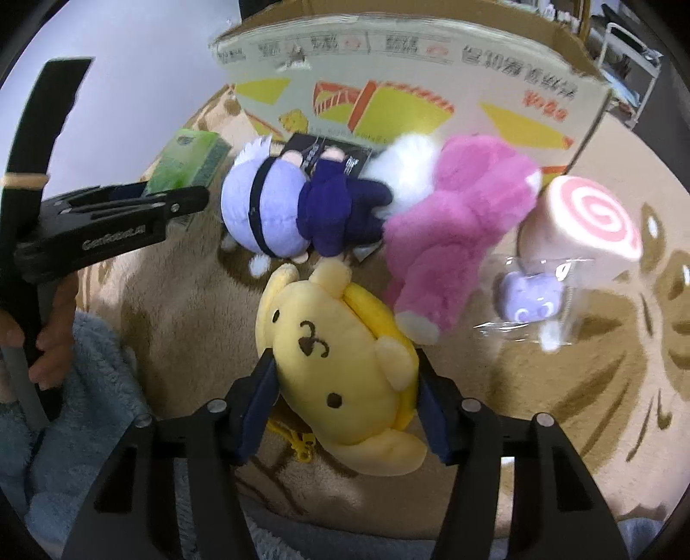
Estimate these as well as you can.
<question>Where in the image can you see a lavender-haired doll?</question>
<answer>x=276, y=207</answer>
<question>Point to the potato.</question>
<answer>This photo doesn't show any potato.</answer>
